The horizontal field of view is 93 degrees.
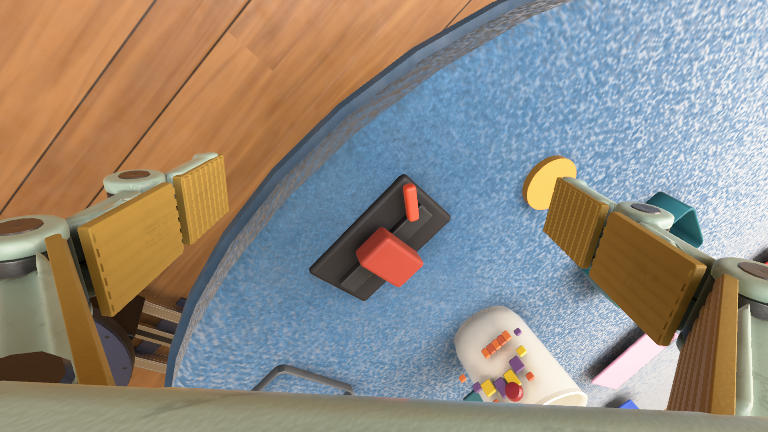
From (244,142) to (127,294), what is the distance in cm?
93.1

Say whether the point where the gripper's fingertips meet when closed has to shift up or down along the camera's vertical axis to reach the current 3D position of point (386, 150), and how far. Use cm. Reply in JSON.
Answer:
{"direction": "up", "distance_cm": 4.3}

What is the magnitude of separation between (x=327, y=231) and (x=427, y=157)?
11.1cm

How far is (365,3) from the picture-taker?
89.8cm

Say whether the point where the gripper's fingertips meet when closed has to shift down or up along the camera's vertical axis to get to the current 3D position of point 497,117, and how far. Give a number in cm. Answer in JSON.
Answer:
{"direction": "up", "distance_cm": 7.5}

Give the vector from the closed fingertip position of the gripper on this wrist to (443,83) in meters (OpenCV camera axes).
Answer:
(0.044, -0.094, 0.092)

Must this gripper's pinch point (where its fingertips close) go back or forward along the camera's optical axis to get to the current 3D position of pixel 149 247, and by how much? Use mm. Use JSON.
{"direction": "back", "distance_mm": 67}

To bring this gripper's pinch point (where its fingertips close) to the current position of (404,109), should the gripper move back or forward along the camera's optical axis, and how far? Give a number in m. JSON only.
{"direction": "forward", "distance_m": 0.094}

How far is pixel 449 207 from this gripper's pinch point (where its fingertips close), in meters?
0.174

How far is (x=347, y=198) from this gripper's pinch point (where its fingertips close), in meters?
0.123

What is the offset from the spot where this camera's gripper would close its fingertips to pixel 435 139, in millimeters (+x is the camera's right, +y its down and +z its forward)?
(41, -54, 115)

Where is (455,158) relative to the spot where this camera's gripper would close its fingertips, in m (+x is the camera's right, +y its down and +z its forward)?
(0.062, -0.040, 0.133)

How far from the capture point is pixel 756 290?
102mm

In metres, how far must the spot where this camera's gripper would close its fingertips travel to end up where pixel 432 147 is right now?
0.134

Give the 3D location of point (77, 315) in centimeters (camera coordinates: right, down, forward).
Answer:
(-6.1, 2.0, 7.2)

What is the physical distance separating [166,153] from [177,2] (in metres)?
0.352

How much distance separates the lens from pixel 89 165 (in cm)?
88.9

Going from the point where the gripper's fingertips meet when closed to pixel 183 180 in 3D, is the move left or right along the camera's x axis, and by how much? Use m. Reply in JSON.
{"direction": "left", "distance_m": 0.088}

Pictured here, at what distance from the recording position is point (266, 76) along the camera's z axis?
0.912 m

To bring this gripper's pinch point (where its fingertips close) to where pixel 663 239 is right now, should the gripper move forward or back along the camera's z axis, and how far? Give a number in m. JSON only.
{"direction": "back", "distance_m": 0.072}
